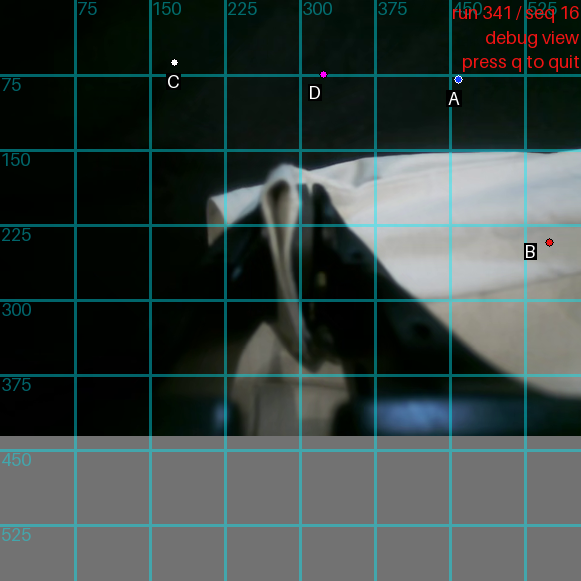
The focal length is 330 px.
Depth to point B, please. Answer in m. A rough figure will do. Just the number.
0.14
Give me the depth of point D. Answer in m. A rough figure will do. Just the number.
0.16
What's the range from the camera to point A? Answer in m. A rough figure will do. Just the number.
0.16
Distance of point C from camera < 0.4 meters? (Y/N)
Y.
